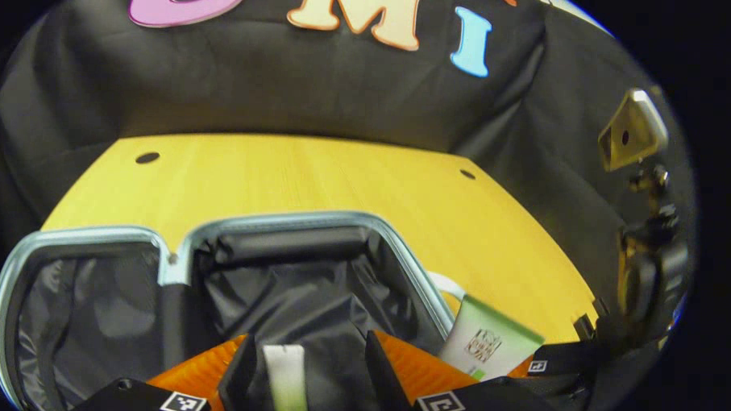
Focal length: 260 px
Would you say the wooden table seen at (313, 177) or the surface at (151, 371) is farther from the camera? the wooden table seen at (313, 177)
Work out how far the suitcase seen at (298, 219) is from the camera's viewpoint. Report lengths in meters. 0.254 meters
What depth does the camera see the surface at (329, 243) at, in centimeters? 27.6 centimeters
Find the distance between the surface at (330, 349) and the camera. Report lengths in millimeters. 207 millimeters
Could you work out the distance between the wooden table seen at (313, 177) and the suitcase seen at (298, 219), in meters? 0.235 meters
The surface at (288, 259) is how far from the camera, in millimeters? 264 millimeters
